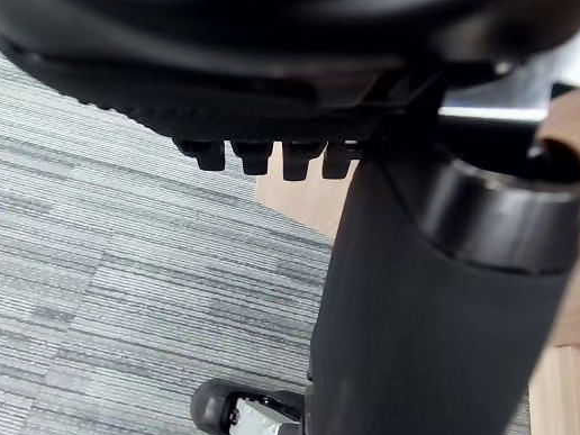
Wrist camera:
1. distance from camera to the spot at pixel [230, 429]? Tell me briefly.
Roughly 371 millimeters.
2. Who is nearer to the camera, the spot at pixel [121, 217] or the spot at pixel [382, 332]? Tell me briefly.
That's the spot at pixel [382, 332].
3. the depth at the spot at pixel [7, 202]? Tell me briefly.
I'd estimate 462 millimeters.
